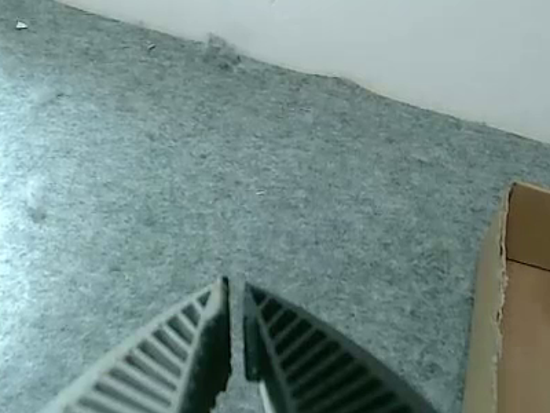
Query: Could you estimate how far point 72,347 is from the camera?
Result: 30.3 centimeters
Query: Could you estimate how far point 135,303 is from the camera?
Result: 32.6 centimeters
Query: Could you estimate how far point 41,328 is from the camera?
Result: 31.0 centimeters
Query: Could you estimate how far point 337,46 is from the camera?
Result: 52.6 centimeters
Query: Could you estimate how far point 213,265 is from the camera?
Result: 34.7 centimeters
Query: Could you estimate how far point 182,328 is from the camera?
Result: 11.3 centimeters
